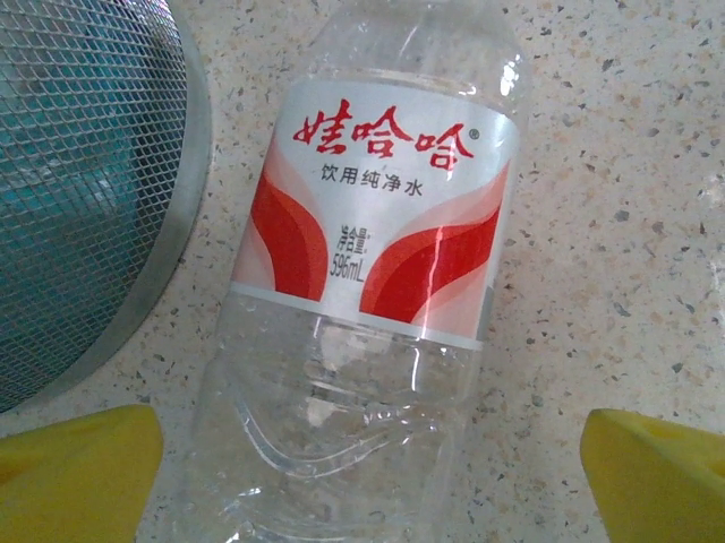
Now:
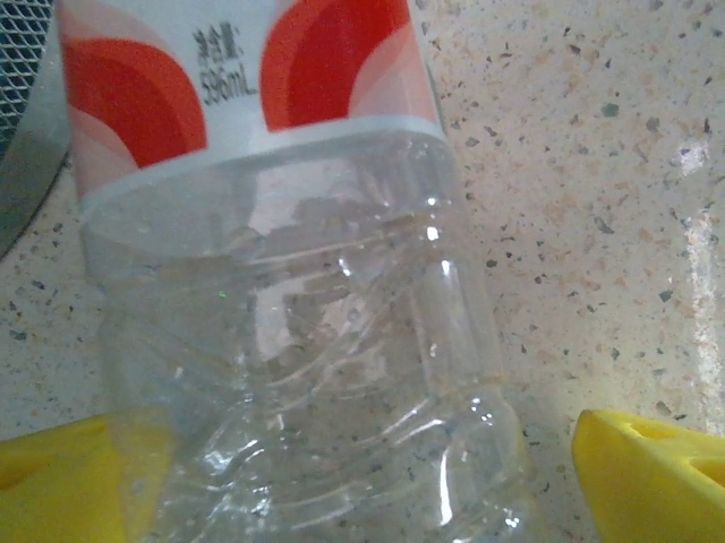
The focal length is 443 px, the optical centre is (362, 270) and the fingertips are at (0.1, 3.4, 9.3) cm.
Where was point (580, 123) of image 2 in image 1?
[598, 227]
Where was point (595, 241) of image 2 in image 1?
[615, 322]
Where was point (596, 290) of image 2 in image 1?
[618, 362]
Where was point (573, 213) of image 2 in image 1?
[596, 299]
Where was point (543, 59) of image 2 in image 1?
[564, 175]
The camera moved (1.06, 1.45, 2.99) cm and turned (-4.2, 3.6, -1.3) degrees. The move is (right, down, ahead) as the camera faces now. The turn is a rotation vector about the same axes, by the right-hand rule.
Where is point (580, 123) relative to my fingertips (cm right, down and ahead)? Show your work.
Same point in image 1: (598, 227)
Lens distortion: small
Without the rotation = (598, 227) rotated by (4.2, -3.6, 1.3) degrees = (567, 201)
Shift in y = 201 − 123 = 78 px
Pixels from centre = 201 − 270 = -69 px
Depth = (focal length × move down − pixels from centre × move ahead) / shift = (443 × 1.45 − (-69) × 2.99) / 78 = (642.35 − (-206.31)) / 78 = 848.66 / 78 = 10.9 cm
Right of the camera = (x − centre x) × depth / focal length = (580 − 362) × 10.9 / 443 = 5.4 cm
Down from the camera = (y − centre y) × depth / focal length = (123 − 270) × 10.9 / 443 = -3.6 cm
Offset = (right, down, depth) − fingertips = (5.4, -3.6, 10.9) − (0.1, 3.4, 9.3) = (5.3, -7.0, 1.6) cm
Between the fingers? no
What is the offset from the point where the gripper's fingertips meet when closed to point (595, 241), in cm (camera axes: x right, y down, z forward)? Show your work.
Same point in image 1: (615, 322)
Lens distortion: small
Without the rotation = (615, 322) rotated by (4.2, -3.6, 1.3) degrees = (577, 293)
Shift in y = 293 − 241 = 52 px
Pixels from centre = 293 − 270 = 23 px
Depth = (focal length × move down − pixels from centre × move ahead) / shift = (443 × 1.45 − 23 × 2.99) / 52 = (642.35 − 68.77) / 52 = 573.58 / 52 = 11.0 cm
Right of the camera = (x − centre x) × depth / focal length = (595 − 362) × 11.0 / 443 = 5.8 cm
Down from the camera = (y − centre y) × depth / focal length = (241 − 270) × 11.0 / 443 = -0.7 cm
Offset = (right, down, depth) − fingertips = (5.8, -0.7, 11.0) − (0.1, 3.4, 9.3) = (5.7, -4.1, 1.7) cm
Between the fingers? no
